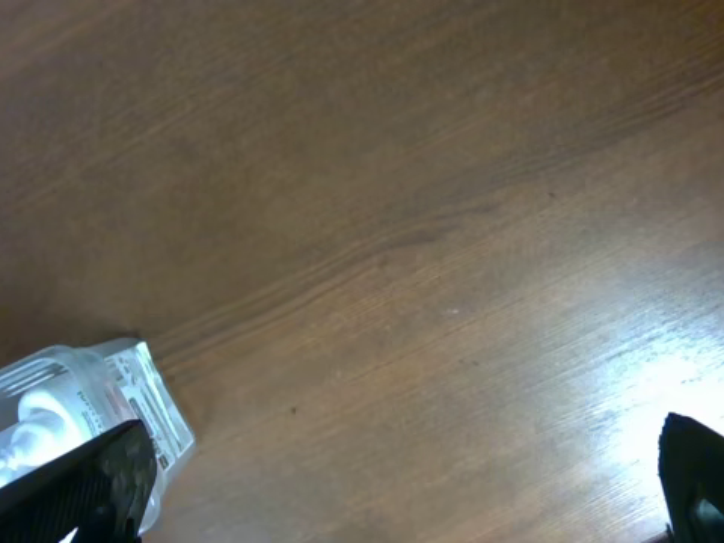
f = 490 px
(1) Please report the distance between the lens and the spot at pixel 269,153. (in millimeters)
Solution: The camera is 391 millimeters from the spot at pixel 269,153.
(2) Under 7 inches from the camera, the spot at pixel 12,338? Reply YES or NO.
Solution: NO
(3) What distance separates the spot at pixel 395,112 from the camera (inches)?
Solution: Depth: 15.0 inches.
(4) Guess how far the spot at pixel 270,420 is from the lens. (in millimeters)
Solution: Roughly 408 millimeters.
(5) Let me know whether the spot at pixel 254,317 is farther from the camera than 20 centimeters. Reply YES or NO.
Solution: YES
